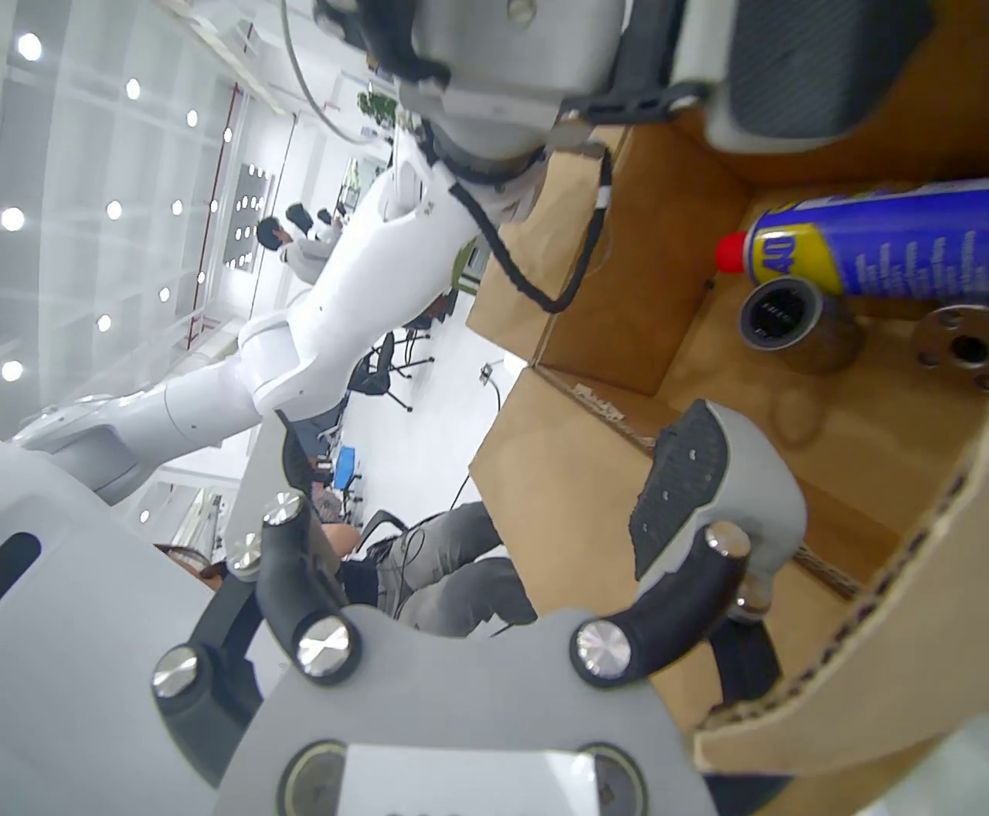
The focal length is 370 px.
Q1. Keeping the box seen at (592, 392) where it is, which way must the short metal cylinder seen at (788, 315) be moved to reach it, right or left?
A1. left

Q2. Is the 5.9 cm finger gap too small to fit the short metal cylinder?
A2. No.

